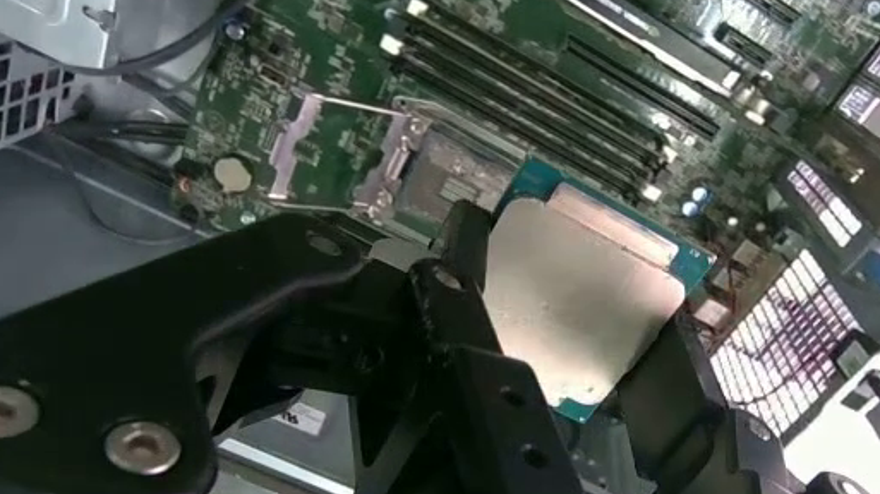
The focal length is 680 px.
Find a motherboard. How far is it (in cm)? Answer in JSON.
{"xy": [664, 57], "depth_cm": 26.8}
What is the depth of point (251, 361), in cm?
9.6
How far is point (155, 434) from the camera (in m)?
0.062
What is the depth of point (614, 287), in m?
0.140
